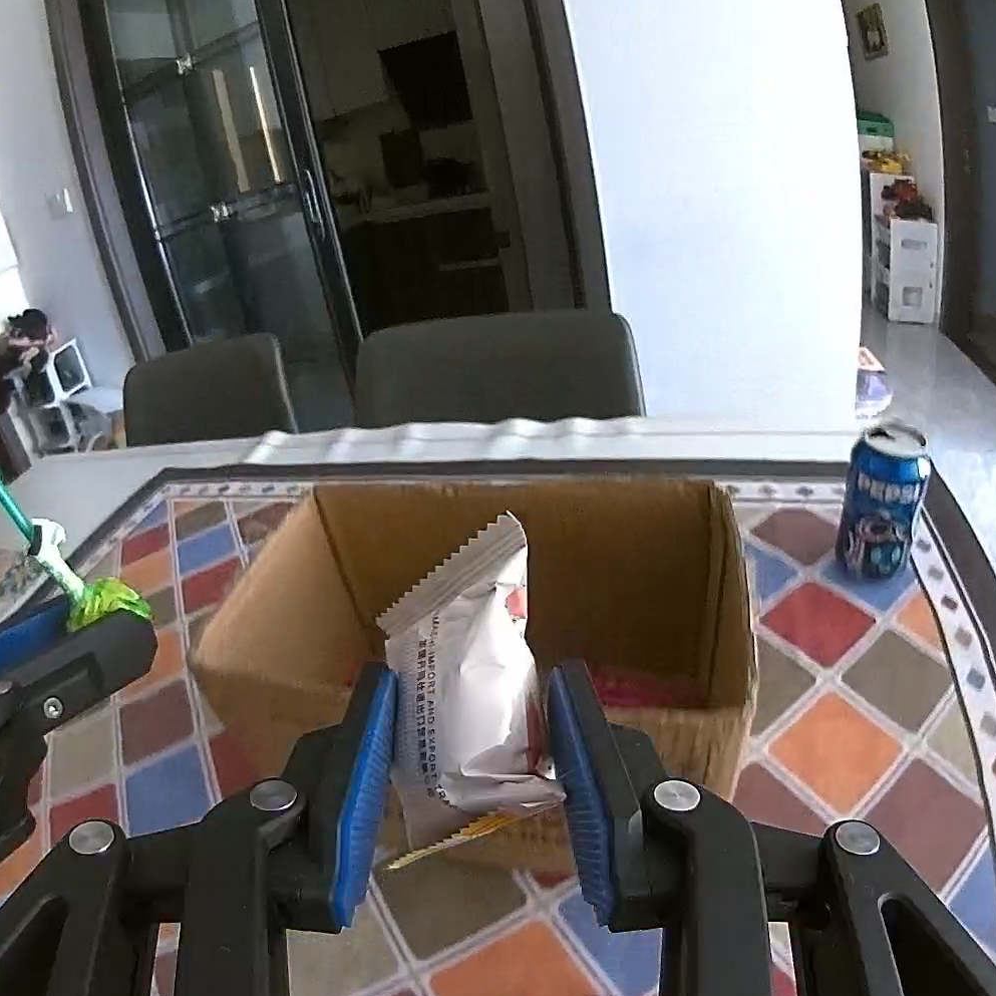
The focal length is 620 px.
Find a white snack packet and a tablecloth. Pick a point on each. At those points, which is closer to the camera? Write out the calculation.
White snack packet: pixel (479, 675), depth ≈ 10.7 cm
Tablecloth: pixel (846, 743), depth ≈ 29.8 cm
Depths: 10.7 < 29.8
Closer: white snack packet
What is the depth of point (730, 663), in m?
0.242
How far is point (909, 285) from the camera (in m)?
2.593
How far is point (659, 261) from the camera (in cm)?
124.7
